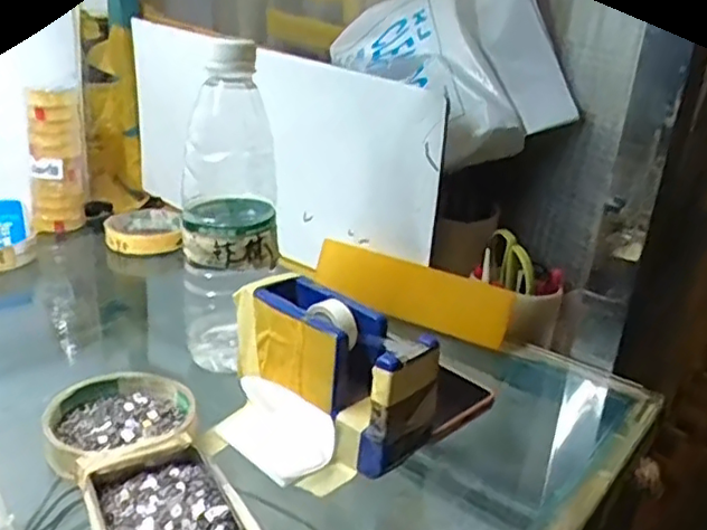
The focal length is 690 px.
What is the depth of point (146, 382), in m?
0.398
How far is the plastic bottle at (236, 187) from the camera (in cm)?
46.8
